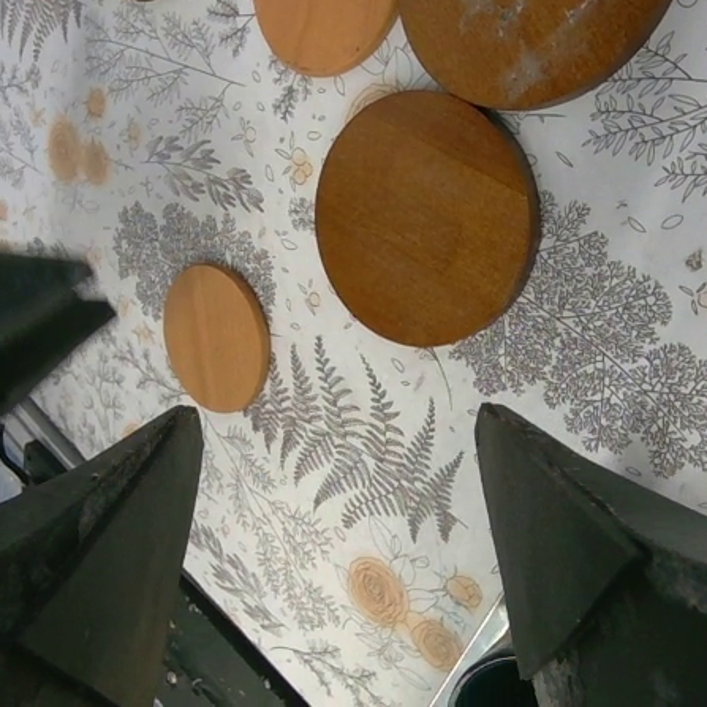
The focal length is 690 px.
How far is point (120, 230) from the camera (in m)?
0.456
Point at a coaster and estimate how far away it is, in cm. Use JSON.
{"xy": [427, 217], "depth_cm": 28.8}
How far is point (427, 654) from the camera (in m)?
0.350
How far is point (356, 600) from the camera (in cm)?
37.6
